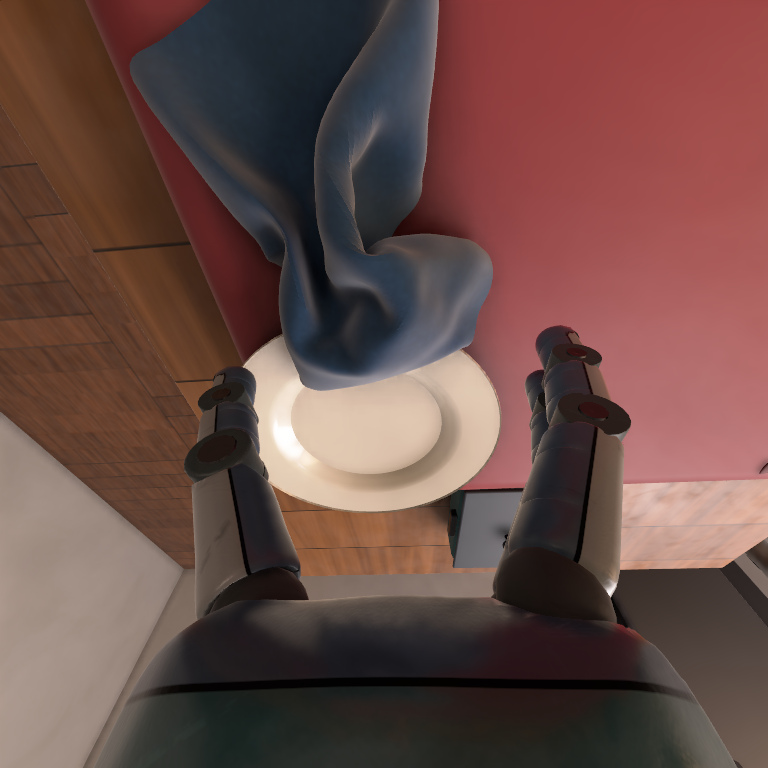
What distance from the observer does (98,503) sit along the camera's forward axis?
178.9 centimetres

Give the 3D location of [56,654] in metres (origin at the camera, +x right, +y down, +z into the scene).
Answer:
(-1.751, 1.446, 1.537)

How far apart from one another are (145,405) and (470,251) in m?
1.684

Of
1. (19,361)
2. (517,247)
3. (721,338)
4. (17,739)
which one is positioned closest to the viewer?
(517,247)

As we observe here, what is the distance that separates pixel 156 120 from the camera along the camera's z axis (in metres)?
0.116

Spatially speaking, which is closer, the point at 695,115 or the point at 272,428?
the point at 695,115

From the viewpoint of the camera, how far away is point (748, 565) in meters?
1.846

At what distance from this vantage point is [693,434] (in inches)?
8.45

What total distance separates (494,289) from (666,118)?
84mm

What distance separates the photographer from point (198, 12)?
0.095 m

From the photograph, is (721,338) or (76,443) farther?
(76,443)

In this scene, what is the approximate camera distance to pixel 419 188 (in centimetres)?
12.1

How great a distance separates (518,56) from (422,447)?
0.664 feet

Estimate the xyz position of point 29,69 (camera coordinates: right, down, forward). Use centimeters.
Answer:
(-19.4, -17.2, 15.7)

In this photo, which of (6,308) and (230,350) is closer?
(230,350)

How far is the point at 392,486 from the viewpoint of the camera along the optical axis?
0.235m

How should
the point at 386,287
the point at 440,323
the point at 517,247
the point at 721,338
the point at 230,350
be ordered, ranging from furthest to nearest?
the point at 230,350
the point at 721,338
the point at 517,247
the point at 440,323
the point at 386,287

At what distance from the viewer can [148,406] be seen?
4.412 ft

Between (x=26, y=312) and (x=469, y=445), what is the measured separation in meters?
1.671

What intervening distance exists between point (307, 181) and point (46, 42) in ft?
0.578

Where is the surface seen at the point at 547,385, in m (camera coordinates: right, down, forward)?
(0.049, 0.000, 0.086)

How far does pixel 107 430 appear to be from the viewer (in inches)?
56.82

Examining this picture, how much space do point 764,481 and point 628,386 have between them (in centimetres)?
39.7
